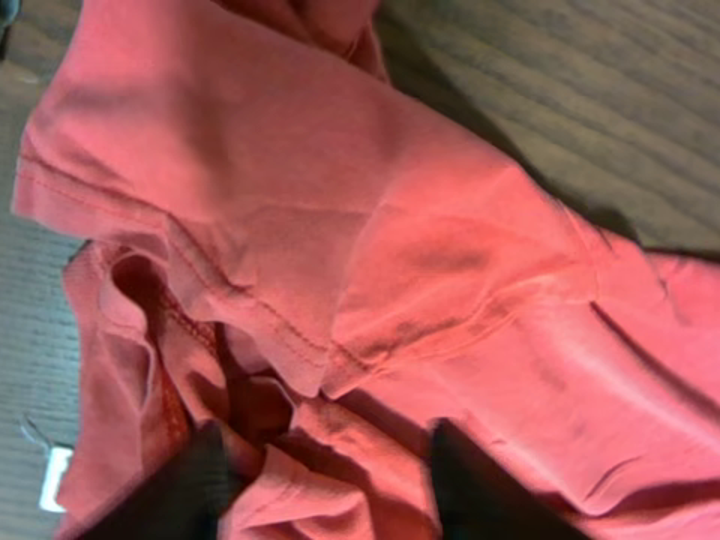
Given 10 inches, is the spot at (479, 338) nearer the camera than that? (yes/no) Yes.
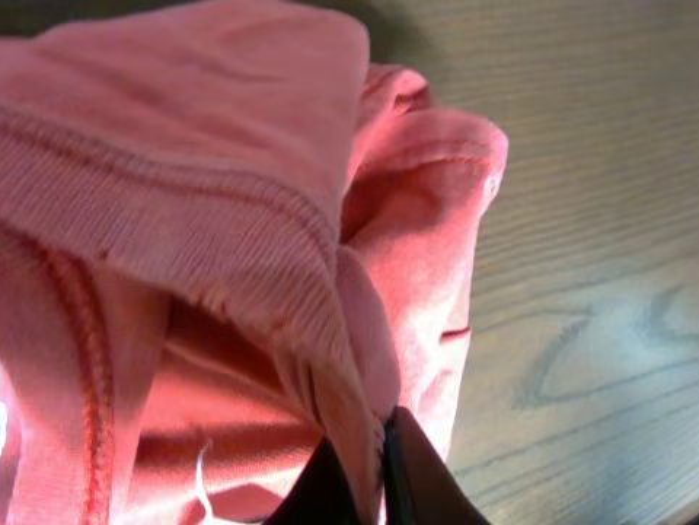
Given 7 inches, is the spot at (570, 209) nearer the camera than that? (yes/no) No.
